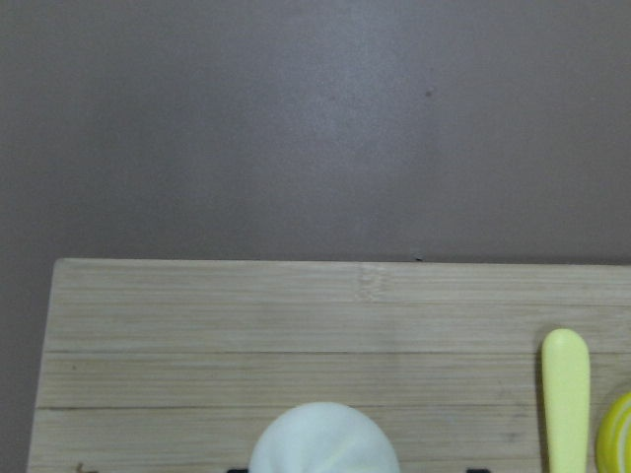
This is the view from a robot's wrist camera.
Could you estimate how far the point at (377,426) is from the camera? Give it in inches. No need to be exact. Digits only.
8

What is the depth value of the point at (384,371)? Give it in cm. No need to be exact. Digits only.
20

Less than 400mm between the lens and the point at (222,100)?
yes

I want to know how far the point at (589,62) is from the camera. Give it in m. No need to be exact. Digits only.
0.27

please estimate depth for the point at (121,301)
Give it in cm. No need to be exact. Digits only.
20

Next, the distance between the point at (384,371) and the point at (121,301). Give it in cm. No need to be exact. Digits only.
12

